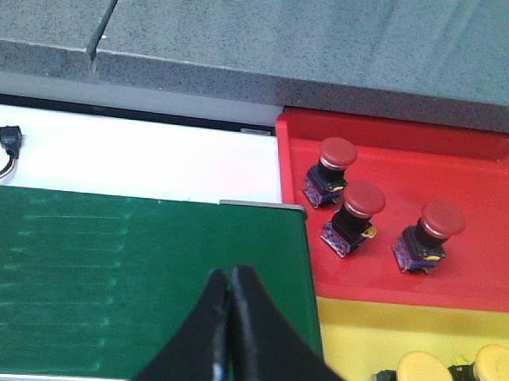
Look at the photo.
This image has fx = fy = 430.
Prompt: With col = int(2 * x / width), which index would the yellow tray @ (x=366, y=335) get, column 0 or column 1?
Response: Column 1

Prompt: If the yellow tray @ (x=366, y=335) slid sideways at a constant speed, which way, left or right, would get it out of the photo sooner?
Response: Right

